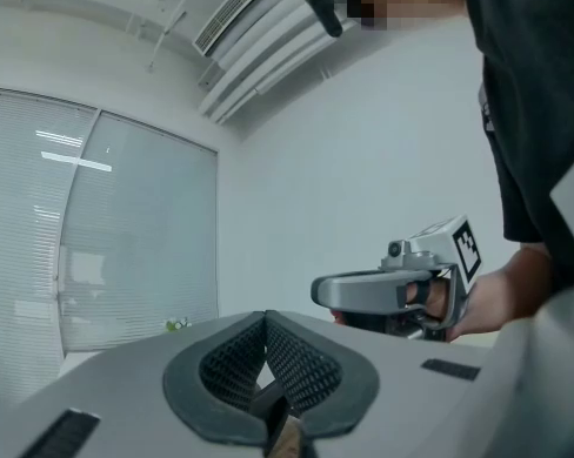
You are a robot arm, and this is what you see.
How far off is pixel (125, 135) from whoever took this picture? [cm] 87.8 cm
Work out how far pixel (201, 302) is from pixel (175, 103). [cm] 175.0 cm
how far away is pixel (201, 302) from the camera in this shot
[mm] 1162 mm
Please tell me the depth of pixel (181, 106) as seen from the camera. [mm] 1270 mm
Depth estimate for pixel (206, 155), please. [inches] 56.4 in
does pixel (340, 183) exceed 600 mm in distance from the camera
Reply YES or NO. YES
